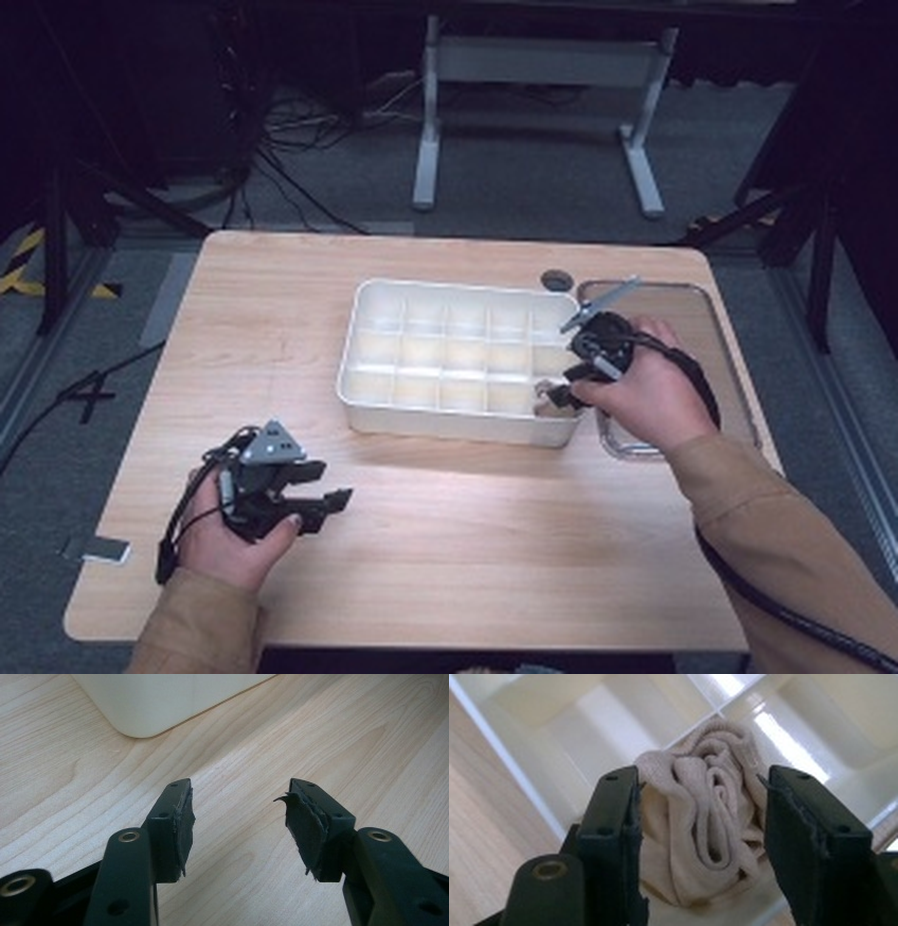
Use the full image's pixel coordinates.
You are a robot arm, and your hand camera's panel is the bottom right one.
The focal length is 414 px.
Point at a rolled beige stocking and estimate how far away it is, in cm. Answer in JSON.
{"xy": [704, 819], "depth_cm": 12.9}
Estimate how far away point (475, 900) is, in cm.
18.7
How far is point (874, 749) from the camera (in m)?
0.19
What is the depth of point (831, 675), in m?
0.19
